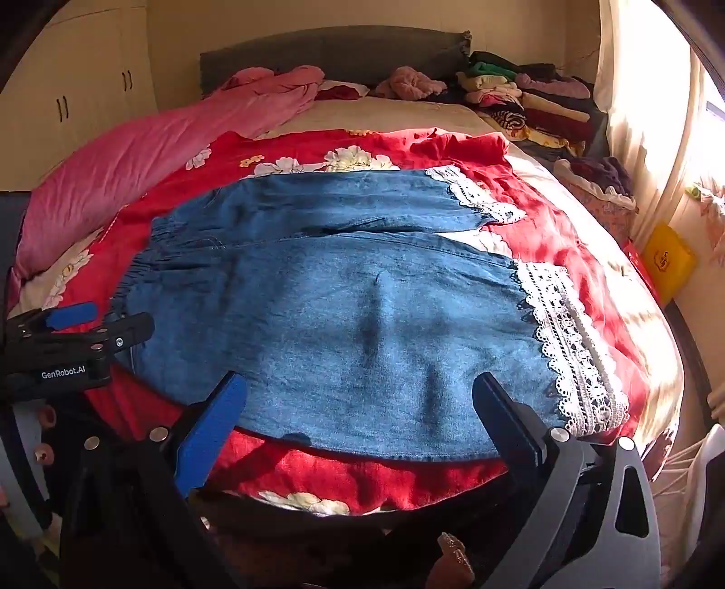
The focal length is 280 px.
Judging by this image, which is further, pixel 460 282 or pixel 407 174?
pixel 407 174

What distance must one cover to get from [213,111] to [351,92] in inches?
45.13

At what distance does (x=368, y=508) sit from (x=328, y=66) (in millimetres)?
2244

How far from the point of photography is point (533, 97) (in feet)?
3.67

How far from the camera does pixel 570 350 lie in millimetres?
180

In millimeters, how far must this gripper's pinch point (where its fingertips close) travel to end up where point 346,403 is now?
69

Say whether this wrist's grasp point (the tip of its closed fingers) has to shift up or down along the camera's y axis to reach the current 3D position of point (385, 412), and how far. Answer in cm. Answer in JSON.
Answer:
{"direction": "down", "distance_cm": 4.2}

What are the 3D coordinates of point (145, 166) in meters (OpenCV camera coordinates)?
(-0.528, -0.323, 0.473)

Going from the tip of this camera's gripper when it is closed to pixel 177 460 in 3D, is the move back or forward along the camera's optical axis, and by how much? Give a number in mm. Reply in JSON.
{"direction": "back", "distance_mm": 73}

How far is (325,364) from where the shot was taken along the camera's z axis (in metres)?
0.20

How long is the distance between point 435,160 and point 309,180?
27.0 centimetres

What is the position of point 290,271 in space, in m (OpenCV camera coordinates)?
(-0.067, -0.026, 0.264)

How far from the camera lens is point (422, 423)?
17.2 cm

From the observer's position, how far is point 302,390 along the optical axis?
19.4cm

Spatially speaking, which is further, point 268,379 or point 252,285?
point 252,285

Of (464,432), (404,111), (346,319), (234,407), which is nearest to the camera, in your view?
(234,407)

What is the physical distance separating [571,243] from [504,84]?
1603 millimetres

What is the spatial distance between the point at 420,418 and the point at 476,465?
0.183 ft

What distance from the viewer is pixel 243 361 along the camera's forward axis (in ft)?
0.68

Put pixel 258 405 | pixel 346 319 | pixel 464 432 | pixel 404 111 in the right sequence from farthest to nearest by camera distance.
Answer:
pixel 404 111, pixel 346 319, pixel 258 405, pixel 464 432

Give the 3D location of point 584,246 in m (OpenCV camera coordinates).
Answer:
(0.350, -0.079, 0.323)

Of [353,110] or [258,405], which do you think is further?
[353,110]

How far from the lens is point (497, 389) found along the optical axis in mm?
92

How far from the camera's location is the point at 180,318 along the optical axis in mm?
229

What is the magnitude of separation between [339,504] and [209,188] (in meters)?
0.52

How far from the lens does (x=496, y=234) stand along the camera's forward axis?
310 millimetres

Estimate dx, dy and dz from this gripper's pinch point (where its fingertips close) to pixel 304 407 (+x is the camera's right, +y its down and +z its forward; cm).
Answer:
(-4.1, 4.3, 5.9)
